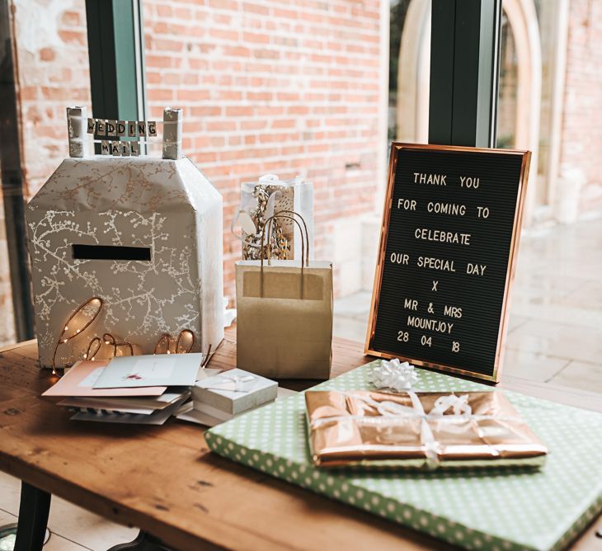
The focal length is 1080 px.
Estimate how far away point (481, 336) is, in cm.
171.6
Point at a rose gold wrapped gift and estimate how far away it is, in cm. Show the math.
Pixel: (419, 430)
Endpoints: (308, 425), (536, 436)
Size in the image = sqrt((536 - 308)^2 + (436 - 425)^2) = 228 px
Actual size: about 30.0 cm
Depth = focal length * actual size / size in the image = 1080 * 30.0 / 228 = 142.1 cm
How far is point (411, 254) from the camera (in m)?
1.794
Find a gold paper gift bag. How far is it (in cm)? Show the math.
Pixel: (285, 315)
Endpoints: (282, 211), (287, 378)
Size in the image = sqrt((287 - 282)^2 + (378 - 211)^2) = 167 px
Actual size: about 26.6 cm
Depth = focal length * actual size / size in the image = 1080 * 26.6 / 167 = 172.0 cm
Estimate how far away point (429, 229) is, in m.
1.778
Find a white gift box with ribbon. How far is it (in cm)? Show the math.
Pixel: (234, 391)
Endpoints: (192, 393), (277, 389)
Size in the image = sqrt((277 - 192)^2 + (393 - 389)^2) = 85 px
Actual size: about 12.5 cm
Depth = focal length * actual size / size in the image = 1080 * 12.5 / 85 = 158.8 cm
